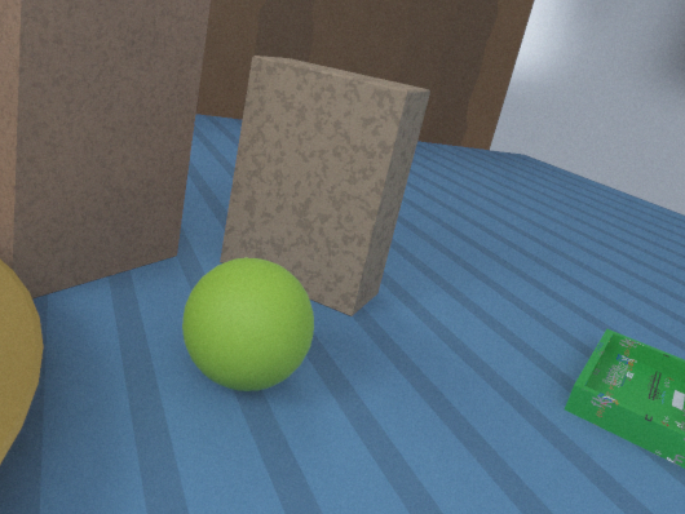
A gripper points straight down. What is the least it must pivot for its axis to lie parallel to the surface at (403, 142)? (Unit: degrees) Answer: 0
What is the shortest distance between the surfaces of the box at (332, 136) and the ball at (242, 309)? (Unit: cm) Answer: 5.2
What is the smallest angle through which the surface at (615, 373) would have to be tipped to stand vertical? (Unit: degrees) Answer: 90
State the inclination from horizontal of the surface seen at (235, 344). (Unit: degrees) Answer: 78
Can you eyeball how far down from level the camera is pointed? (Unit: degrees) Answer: 21
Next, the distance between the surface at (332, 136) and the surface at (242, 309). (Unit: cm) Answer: 10.0
